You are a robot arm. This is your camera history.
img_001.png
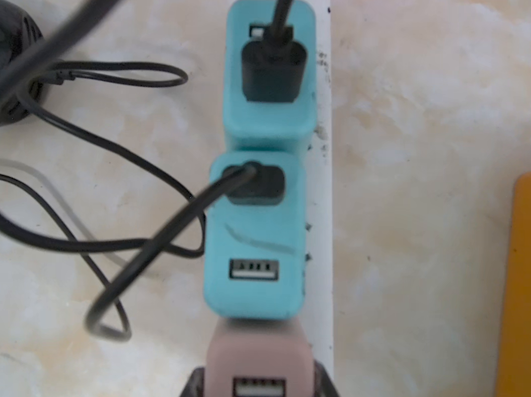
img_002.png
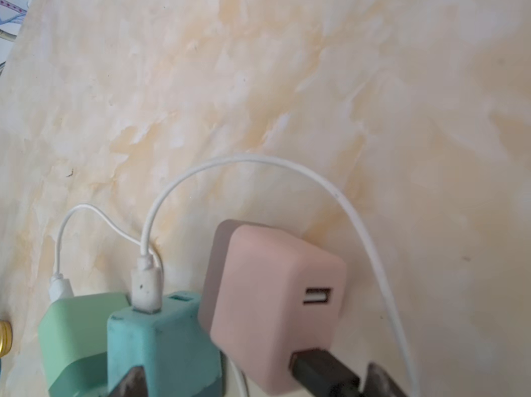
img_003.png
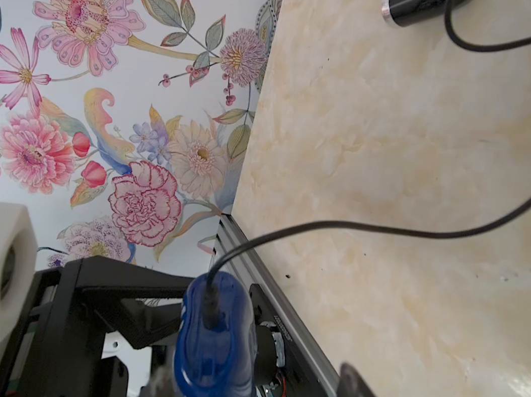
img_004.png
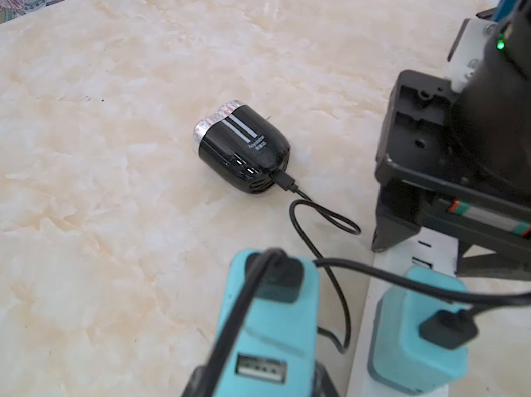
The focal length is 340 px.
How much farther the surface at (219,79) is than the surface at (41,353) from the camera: 0.140m.
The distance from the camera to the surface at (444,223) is 0.148m.
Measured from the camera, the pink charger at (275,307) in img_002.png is 0.097m away.
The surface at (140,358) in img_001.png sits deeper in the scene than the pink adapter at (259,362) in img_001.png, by 0.065m.
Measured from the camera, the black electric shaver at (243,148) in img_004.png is 0.241m away.
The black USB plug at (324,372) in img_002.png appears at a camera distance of 0.089m.
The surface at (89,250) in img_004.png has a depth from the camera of 0.226m.
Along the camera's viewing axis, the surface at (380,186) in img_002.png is 0.119m out.
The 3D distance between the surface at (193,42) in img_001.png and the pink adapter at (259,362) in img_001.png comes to 0.147m.
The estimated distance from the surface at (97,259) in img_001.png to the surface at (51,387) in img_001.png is 0.053m.
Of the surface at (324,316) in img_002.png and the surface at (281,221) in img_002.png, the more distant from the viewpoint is the surface at (281,221) in img_002.png.
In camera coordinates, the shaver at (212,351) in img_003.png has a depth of 0.129m.
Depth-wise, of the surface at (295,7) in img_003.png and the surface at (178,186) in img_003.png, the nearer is the surface at (295,7) in img_003.png.
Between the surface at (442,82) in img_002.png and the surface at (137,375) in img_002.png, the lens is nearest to the surface at (137,375) in img_002.png.
